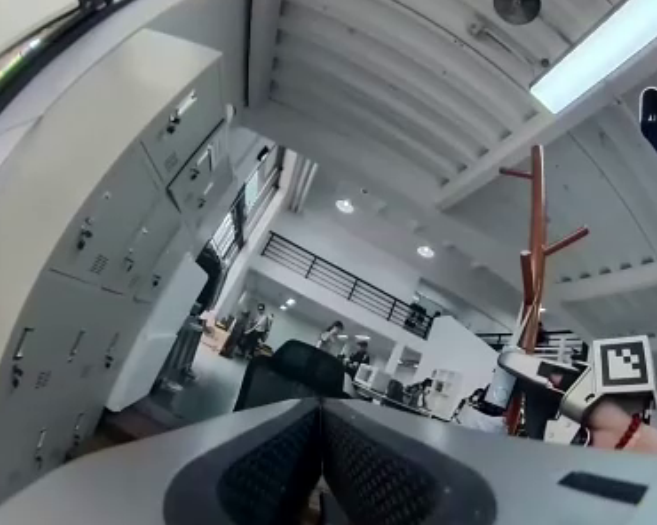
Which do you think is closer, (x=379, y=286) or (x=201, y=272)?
(x=201, y=272)

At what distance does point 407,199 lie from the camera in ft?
7.747

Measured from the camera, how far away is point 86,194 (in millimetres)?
567

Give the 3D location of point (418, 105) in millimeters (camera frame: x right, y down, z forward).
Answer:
(658, -1151, 1766)

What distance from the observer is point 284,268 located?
4.821 meters

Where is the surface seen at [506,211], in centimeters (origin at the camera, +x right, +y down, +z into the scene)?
(164.7, -47.5, 222.0)

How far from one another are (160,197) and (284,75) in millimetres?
1670

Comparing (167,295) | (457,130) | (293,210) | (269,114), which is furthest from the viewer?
(293,210)

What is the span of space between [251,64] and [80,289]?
1.875m

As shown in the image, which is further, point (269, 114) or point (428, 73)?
point (269, 114)

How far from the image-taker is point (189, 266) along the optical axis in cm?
155.3

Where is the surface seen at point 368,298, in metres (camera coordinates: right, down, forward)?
(0.745, 0.677, 4.936)

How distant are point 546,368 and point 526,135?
1.790 meters

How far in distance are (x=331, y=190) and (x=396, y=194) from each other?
8.846 ft

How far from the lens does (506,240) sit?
2.521m

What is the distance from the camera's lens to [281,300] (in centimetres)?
497.8

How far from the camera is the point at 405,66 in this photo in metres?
1.531

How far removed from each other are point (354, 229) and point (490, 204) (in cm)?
301.1

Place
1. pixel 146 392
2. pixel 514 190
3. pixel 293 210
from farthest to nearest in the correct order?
pixel 293 210 → pixel 514 190 → pixel 146 392

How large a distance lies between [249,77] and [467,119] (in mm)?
1648

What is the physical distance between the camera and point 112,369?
1.094 m

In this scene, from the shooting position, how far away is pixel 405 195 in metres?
2.333
